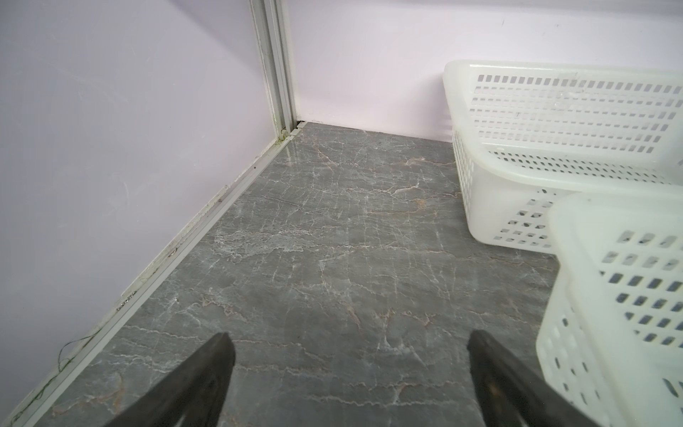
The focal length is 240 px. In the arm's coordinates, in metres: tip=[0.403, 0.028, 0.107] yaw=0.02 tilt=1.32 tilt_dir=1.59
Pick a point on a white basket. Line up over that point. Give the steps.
White basket: pixel (560, 131)
Going straight down, the gripper lands at: (343, 410)
Error right in the picture ≈ 0.316 m
Error up in the picture ≈ 0.290 m
Picture right, in the arm's axes = (cos(yaw), sin(yaw)) = (cos(0.02), sin(0.02)) = (1.000, 0.020)
Picture up, in the arm's axes = (-sin(yaw), cos(yaw)) = (-0.020, 1.000)
Move = error right · picture right + error up · picture up = 0.316 · (1.000, 0.020) + 0.290 · (-0.020, 1.000) = (0.310, 0.296) m
Target = tip + move = (0.403, 0.028) + (0.310, 0.296) = (0.713, 0.324) m
Length of the move = √(0.310² + 0.296²) = 0.429 m
Already lined up (within 0.02 m)? 0.429 ≥ 0.02, so no
